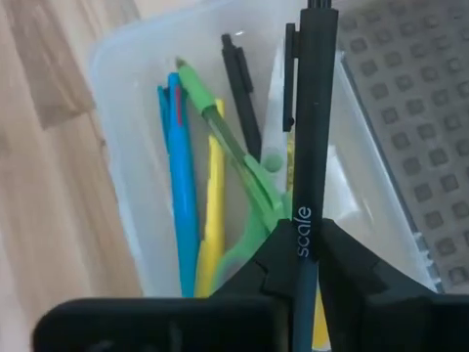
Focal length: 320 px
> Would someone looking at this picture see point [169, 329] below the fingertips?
Yes.
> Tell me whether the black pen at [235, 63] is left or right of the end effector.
Left, no doubt.
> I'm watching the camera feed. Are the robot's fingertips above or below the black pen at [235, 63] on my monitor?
In the shot, the robot's fingertips are below the black pen at [235, 63].
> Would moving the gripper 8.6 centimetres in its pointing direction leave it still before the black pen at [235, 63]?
yes
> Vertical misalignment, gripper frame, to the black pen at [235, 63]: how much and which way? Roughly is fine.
5 centimetres up in the wrist view.
